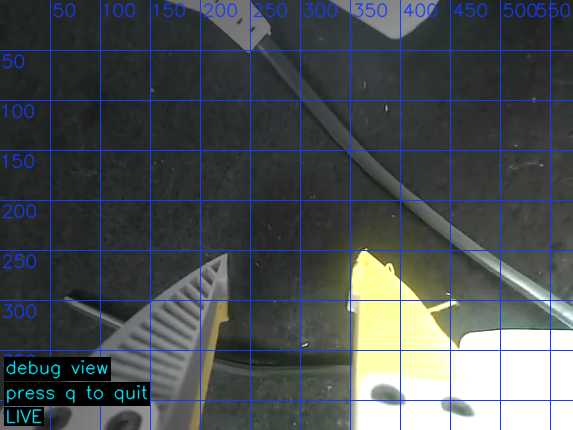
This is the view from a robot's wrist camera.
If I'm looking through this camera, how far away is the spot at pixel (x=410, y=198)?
That's 12.8 centimeters.
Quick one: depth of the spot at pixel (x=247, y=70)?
Close to 11.7 centimeters.
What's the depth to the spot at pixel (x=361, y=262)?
Maybe 12.0 centimeters.
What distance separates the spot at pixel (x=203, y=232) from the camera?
The camera is 12.8 centimeters from the spot at pixel (x=203, y=232).
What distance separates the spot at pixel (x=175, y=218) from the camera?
12.7 centimeters, roughly.
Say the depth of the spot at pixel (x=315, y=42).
It's about 11.6 centimeters away.
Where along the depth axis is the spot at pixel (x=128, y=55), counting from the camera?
Its depth is about 11.5 centimeters.
